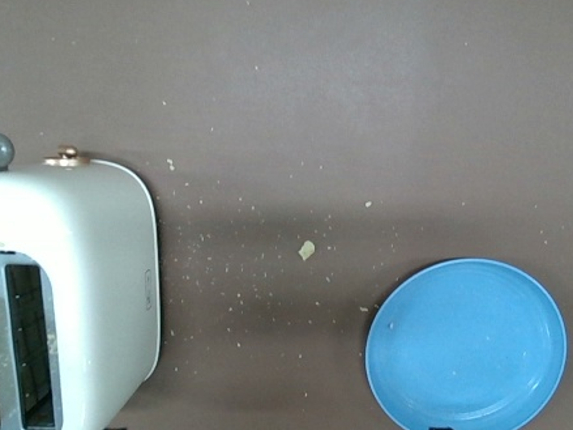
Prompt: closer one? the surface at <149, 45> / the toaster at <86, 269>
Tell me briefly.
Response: The toaster at <86, 269>, I think.

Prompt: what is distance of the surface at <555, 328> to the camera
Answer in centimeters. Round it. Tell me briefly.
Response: Maybe 48 centimeters.

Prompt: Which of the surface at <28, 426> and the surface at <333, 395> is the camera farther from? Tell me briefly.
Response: The surface at <333, 395> is further.

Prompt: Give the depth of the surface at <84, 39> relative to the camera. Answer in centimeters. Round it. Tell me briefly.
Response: 49 centimeters or so.

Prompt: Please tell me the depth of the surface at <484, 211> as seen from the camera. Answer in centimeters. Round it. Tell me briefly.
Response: 48 centimeters or so.

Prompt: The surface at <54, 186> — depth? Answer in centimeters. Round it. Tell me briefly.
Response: I'd say 36 centimeters.

